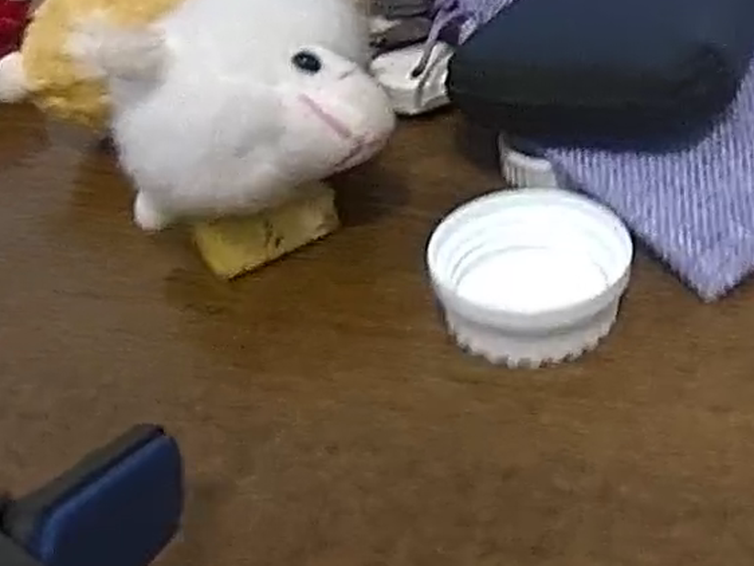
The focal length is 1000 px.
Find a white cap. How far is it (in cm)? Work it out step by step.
Location: (530, 278)
Endpoints: (428, 276), (631, 276)
Size in the image = 631 - 428 = 203 px
Actual size ≈ 4.1 cm
Distance from the camera = focal length * actual size / size in the image = 1000 * 4.1 / 203 = 20.2 cm
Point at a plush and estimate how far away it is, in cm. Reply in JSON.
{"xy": [219, 81], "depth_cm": 20.9}
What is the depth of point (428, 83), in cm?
28.4
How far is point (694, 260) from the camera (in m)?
0.22
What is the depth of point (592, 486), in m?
0.17
